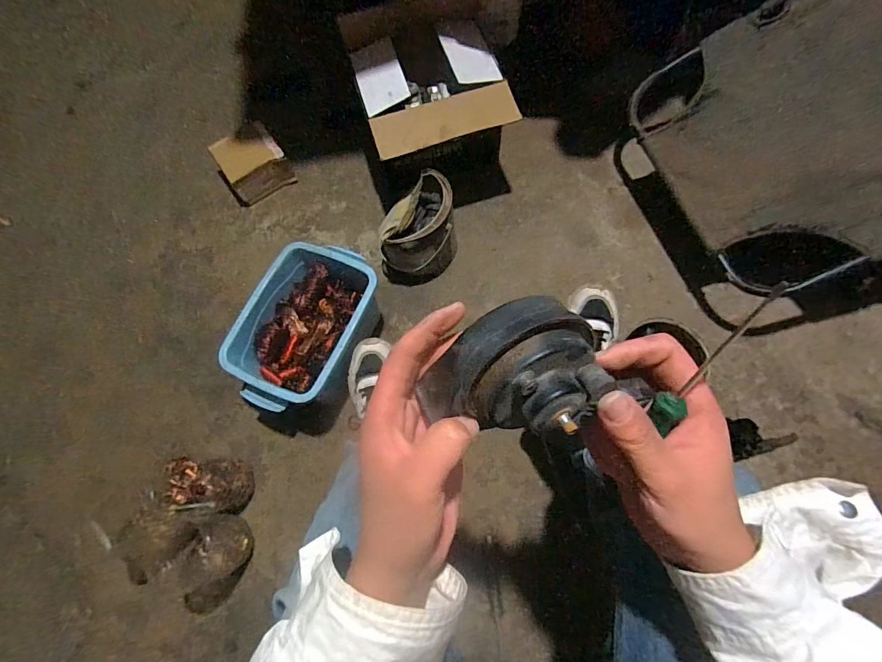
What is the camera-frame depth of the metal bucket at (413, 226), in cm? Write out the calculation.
Edges: (425, 169), (425, 283)
Real size across the view ≈ 22.7 cm
Size in the image = 283 - 169 = 114 px
Focal length ≈ 420 px
Depth = focal length × real size / size in the image = 420 × 22.7 / 114 = 83.6 cm
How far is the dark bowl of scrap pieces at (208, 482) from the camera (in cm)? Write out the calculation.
Edges: (166, 482), (255, 487)
Real size across the view ≈ 15.3 cm
Size in the image = √((255 - 166)² + (487 - 482)²) = 89 px
Depth = focal length × real size / size in the image = 420 × 15.3 / 89 = 72.2 cm
